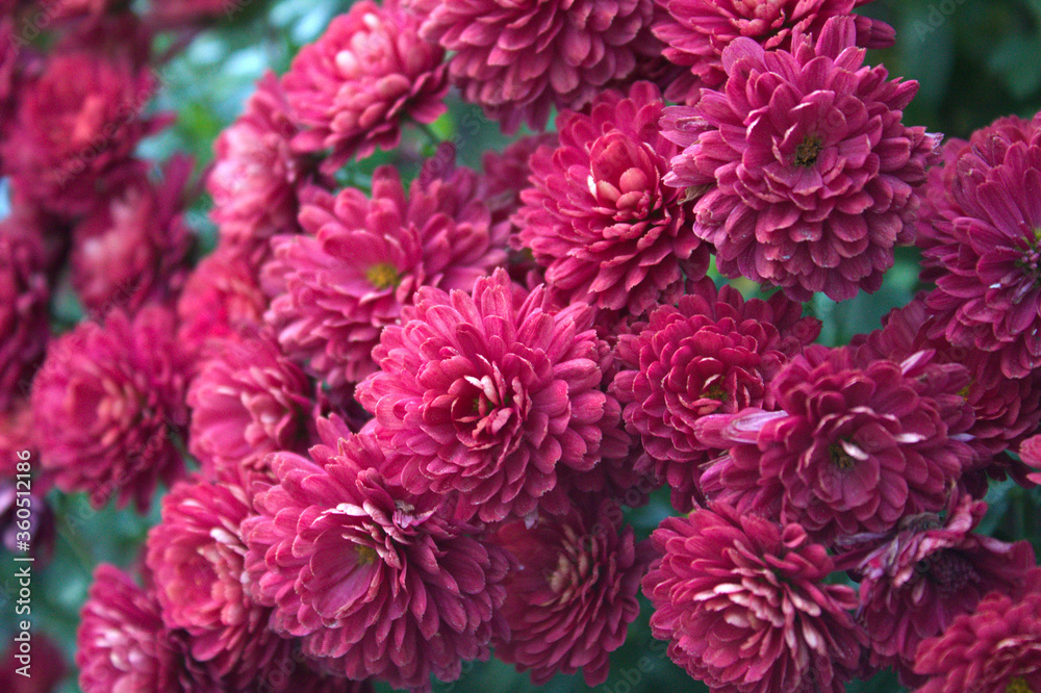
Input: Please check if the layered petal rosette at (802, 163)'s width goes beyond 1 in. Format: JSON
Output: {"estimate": true}
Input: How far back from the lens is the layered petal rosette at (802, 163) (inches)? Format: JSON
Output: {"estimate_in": 9.9}
